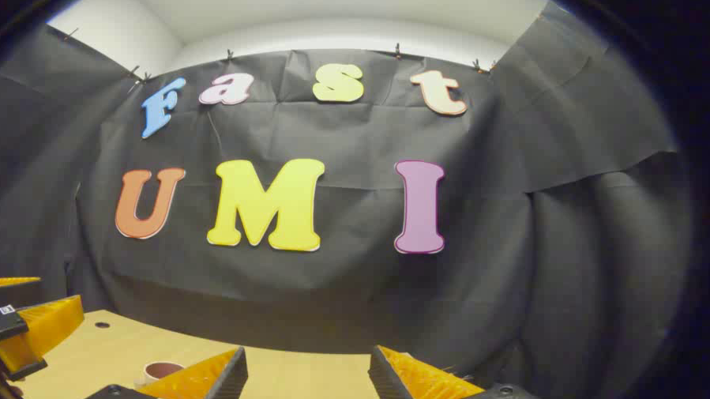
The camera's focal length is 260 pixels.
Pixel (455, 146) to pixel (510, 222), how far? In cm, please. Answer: Roughly 34.3 cm
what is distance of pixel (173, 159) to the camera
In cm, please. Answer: Roughly 75.9 cm
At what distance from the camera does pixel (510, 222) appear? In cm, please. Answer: Roughly 75.6 cm
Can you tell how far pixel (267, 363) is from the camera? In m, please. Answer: Roughly 0.488 m
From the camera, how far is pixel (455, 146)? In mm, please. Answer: Roughly 806 mm
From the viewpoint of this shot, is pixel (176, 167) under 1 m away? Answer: Yes
